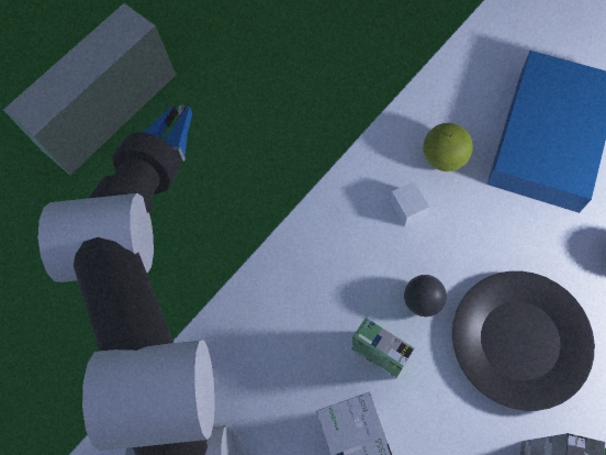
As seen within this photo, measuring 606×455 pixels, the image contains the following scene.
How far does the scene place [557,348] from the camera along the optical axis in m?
0.848

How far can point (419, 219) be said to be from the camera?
0.927m

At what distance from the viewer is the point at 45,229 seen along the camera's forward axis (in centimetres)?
71.7

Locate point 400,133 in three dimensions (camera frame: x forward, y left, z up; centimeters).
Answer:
(98.1, -14.9, 14.4)

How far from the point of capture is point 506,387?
0.829 meters

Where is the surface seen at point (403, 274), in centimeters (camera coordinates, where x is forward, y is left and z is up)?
(90.2, -14.2, -6.6)

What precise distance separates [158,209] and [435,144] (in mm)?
1247

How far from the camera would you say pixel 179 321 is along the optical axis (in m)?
1.851

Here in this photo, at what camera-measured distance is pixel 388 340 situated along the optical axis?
0.783 m

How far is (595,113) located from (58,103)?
144.9cm

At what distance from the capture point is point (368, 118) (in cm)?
204.8

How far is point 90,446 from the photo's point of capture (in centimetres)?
84.6

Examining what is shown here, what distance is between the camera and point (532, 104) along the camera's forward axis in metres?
0.927

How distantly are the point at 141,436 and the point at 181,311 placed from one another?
128.5cm

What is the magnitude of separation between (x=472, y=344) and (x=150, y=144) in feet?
1.621

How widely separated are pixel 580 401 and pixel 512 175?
1.027 feet

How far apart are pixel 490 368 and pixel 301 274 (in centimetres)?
28.5

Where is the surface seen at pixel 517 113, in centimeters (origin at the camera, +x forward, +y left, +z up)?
(92.3, -31.2, 16.5)
